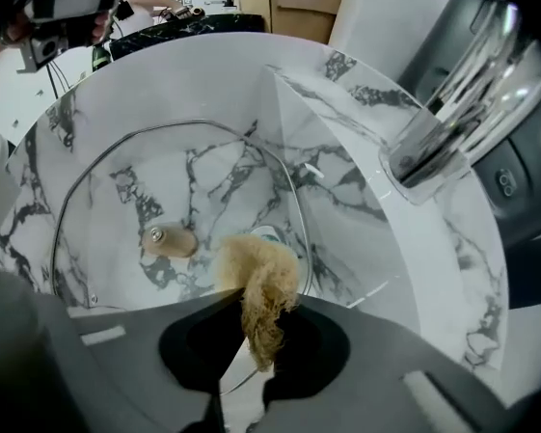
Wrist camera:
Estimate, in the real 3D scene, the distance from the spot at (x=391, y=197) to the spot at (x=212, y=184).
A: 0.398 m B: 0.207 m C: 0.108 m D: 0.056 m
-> B
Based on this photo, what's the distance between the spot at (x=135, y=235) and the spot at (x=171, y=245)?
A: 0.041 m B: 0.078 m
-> B
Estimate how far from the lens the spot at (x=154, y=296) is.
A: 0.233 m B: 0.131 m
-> B
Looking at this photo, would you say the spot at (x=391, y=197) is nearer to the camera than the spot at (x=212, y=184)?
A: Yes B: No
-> A
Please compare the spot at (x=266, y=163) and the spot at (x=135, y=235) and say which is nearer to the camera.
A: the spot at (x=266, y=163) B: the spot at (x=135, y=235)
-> B
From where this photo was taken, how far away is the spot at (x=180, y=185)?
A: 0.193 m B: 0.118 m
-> A
